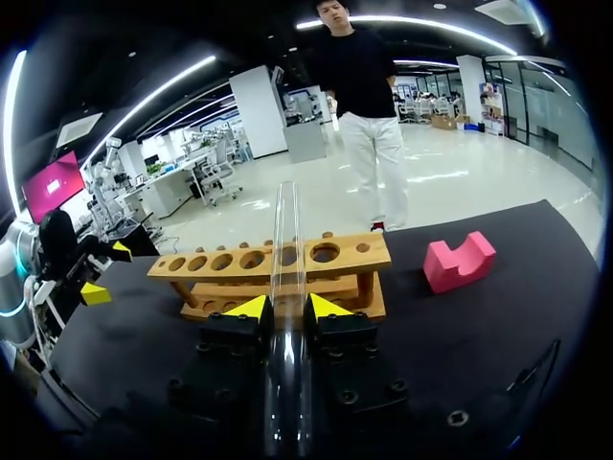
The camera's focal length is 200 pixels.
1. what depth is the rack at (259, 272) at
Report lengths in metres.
Maybe 0.146m.
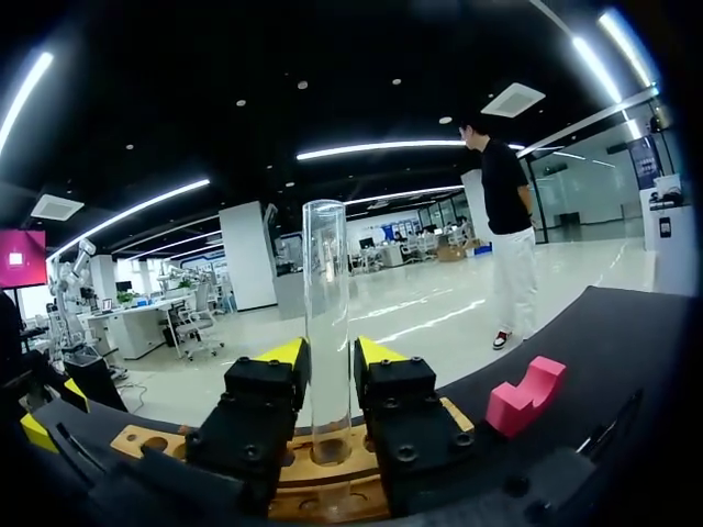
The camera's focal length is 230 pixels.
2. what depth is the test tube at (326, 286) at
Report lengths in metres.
Maybe 0.107m.
